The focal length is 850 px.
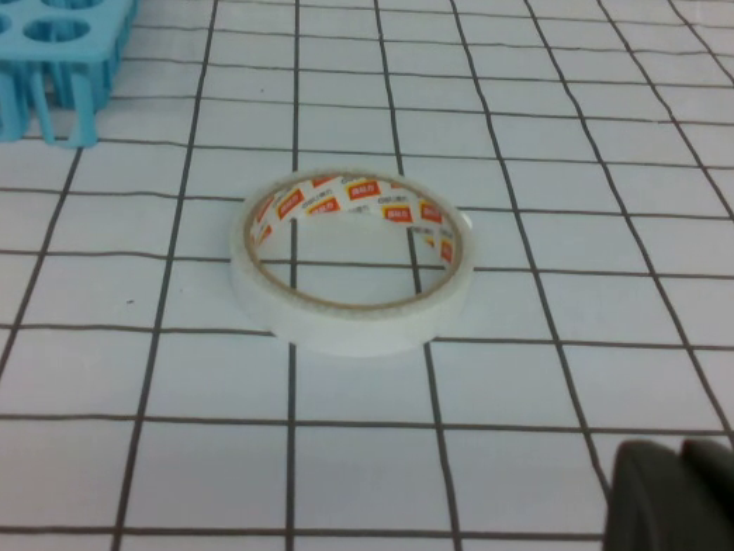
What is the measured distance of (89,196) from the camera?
1.136 feet

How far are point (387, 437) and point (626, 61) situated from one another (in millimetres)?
320

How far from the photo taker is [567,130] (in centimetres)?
43.2

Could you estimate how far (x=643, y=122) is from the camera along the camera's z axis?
44.8cm

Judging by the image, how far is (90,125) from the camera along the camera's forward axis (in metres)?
0.37

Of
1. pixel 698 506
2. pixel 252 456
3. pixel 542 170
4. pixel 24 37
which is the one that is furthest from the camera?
pixel 542 170

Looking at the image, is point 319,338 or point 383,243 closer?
point 319,338

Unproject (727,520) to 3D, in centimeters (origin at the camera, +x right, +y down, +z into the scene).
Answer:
(3.8, 2.6, 9.2)

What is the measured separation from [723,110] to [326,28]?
0.725 ft

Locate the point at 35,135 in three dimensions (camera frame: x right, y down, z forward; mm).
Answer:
(-147, -62, 373)

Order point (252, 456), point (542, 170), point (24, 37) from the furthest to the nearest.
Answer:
1. point (542, 170)
2. point (24, 37)
3. point (252, 456)

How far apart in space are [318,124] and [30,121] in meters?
0.13

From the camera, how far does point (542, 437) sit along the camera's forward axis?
0.28m

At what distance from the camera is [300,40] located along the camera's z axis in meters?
0.47

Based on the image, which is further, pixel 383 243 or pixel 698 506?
pixel 383 243

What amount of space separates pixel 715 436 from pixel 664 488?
0.21 metres

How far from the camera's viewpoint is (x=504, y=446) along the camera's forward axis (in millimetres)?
276

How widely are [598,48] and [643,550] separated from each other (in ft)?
1.49

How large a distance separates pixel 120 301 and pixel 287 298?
0.06 metres

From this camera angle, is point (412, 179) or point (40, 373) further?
point (412, 179)

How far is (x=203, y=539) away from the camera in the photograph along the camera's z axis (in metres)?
0.24

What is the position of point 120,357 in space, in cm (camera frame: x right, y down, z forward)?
(-8.3, 2.8, 28.3)

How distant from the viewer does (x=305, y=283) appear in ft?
1.05
